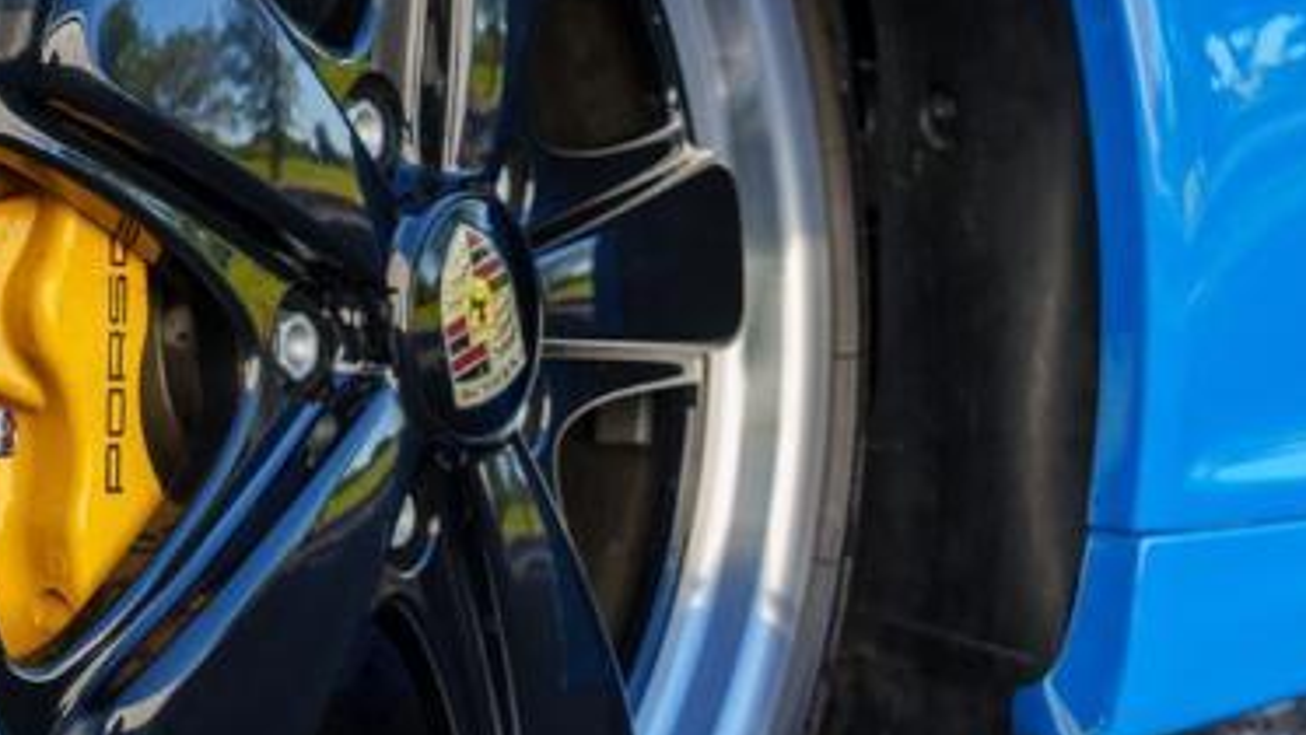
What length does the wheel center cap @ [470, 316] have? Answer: 0.08 m
